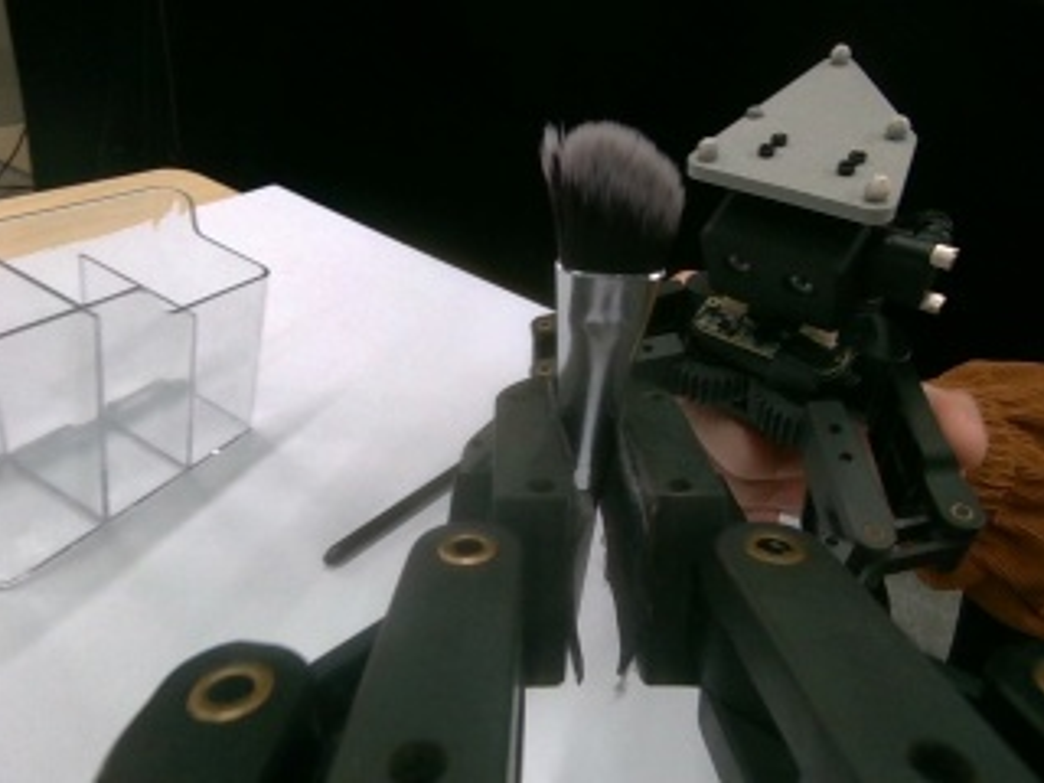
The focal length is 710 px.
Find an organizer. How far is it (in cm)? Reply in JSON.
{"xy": [44, 334], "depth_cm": 20.6}
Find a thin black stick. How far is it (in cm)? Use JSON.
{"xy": [380, 526], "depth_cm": 30.7}
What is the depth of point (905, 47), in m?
0.787
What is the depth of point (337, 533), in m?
0.303
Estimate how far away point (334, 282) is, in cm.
47.8
